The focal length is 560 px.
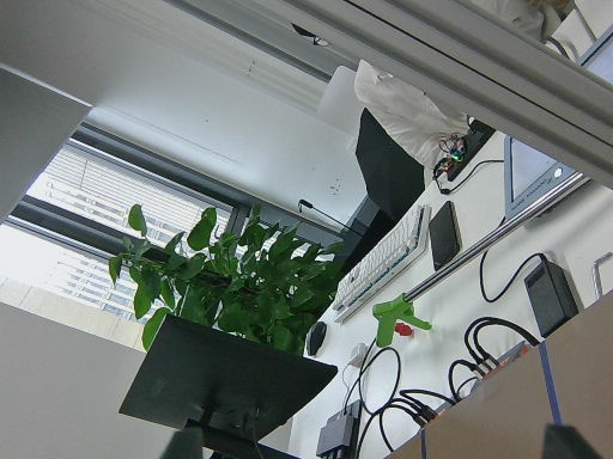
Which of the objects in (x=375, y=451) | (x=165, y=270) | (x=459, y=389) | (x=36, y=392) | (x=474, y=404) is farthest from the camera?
(x=165, y=270)

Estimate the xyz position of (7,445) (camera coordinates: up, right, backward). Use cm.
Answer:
(-83.9, -115.8, -218.3)

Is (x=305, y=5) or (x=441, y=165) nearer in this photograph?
(x=305, y=5)

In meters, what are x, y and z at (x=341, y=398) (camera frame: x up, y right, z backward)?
(-0.394, 0.082, -1.287)

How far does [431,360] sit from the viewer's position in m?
0.97

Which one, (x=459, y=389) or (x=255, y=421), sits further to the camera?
(x=255, y=421)

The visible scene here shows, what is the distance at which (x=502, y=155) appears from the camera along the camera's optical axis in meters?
1.03

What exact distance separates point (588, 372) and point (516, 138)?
0.862 feet

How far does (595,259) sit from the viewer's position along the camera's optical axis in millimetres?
687

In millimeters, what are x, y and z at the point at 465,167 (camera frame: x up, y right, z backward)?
(129, 332, -1156)

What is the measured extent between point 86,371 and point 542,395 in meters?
2.33

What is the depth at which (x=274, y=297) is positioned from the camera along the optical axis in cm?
306.1

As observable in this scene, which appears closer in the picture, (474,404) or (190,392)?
(474,404)

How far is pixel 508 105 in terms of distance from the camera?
0.39 metres

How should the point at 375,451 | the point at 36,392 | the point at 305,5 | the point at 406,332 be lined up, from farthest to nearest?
1. the point at 36,392
2. the point at 406,332
3. the point at 375,451
4. the point at 305,5

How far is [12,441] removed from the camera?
7.211 ft

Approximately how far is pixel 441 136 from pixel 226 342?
2.796ft

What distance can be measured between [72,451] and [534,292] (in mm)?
2138

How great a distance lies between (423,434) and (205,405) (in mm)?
526

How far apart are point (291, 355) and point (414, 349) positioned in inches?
9.61

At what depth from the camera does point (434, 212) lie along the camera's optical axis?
123.0cm

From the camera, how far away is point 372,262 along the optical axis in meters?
1.38

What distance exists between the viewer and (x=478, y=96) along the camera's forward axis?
0.40 meters
